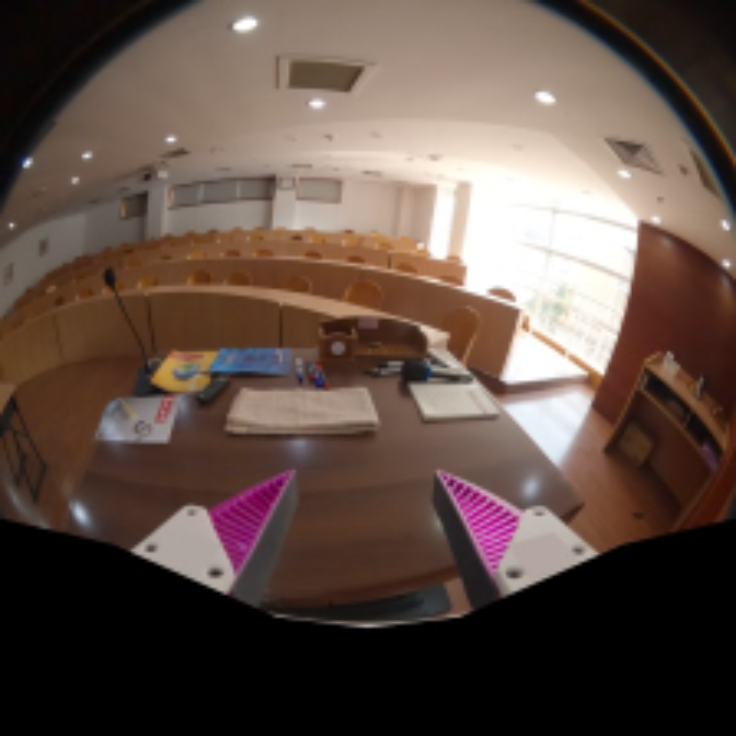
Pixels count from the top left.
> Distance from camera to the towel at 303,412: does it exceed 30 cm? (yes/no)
Yes
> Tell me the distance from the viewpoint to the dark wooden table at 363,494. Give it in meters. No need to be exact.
The dark wooden table at 363,494 sits 0.53 m from the camera.
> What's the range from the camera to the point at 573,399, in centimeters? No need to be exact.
Relative to the camera, the point at 573,399 sits at a depth of 297 cm.
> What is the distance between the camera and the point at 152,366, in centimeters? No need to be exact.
From where the picture was taken, the point at 152,366 is about 76 cm away.
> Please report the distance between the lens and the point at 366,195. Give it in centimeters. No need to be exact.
The point at 366,195 has a depth from the camera of 659 cm.
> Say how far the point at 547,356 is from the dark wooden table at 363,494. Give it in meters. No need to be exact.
The direct distance between the point at 547,356 and the dark wooden table at 363,494 works out to 4.28 m.
